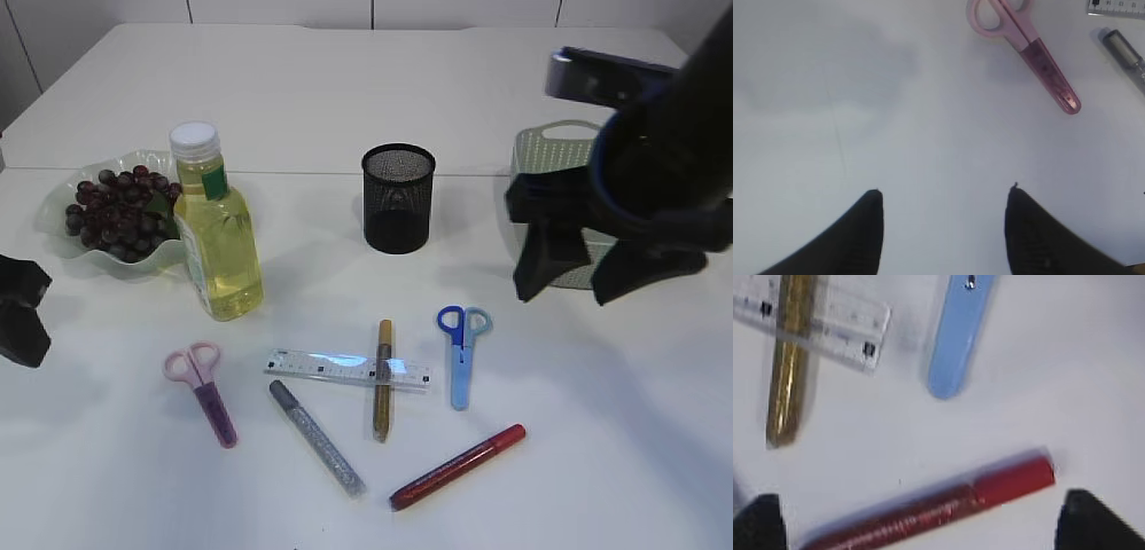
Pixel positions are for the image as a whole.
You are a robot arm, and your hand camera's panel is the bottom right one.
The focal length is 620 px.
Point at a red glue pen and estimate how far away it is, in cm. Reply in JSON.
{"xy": [923, 510], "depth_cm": 27.0}
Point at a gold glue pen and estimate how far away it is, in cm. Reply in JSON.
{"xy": [796, 289], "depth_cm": 26.3}
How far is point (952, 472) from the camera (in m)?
0.275
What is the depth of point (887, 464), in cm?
28.1
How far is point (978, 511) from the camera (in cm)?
26.5
